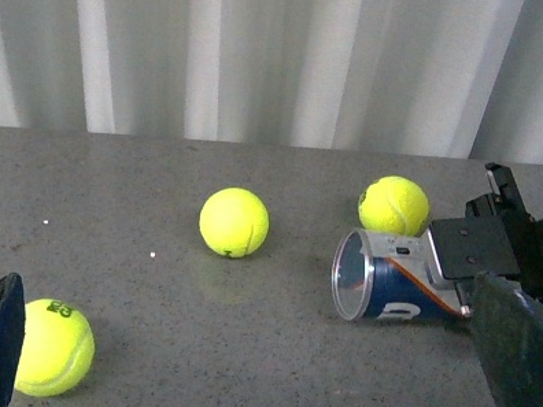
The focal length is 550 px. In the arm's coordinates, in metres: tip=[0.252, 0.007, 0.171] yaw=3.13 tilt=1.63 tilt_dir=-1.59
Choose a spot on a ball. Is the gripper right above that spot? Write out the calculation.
Ball: at (235, 218)
Going straight down, the gripper lands: below the picture
Gap right in the picture ≈ 0.038 m
Gap up in the picture ≈ 0.355 m
Picture right, in the arm's axes = (cos(yaw), sin(yaw)) = (cos(3.13), sin(3.13)) = (-1.000, 0.012)
Picture up, in the arm's axes = (-sin(yaw), cos(yaw)) = (-0.012, -1.000)
Move = gap right * picture right + gap up * picture up = 0.038 * (-1.000, 0.012) + 0.355 * (-0.012, -1.000) = (-0.042, -0.355) m
Target = tip + move = (0.252, 0.007) + (-0.042, -0.355) = (0.210, -0.348) m
Distance to move = sqrt((-0.042)^2 + (-0.355)^2) = 0.357 m
Lined up (within 0.02 m)? 0.357 >= 0.02, so no
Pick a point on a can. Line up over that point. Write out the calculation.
Can: at (380, 276)
Going straight down, the gripper lands: below the picture
Gap right in the picture ≈ 0.133 m
Gap up in the picture ≈ 0.242 m
Picture right, in the arm's axes = (cos(yaw), sin(yaw)) = (cos(3.13), sin(3.13)) = (-1.000, 0.012)
Picture up, in the arm's axes = (-sin(yaw), cos(yaw)) = (-0.012, -1.000)
Move = gap right * picture right + gap up * picture up = 0.133 * (-1.000, 0.012) + 0.242 * (-0.012, -1.000) = (-0.136, -0.240) m
Target = tip + move = (0.252, 0.007) + (-0.136, -0.240) = (0.116, -0.233) m
Distance to move = sqrt((-0.136)^2 + (-0.240)^2) = 0.276 m
Lined up before the move (within 0.02 m)? 0.276 >= 0.02, so no
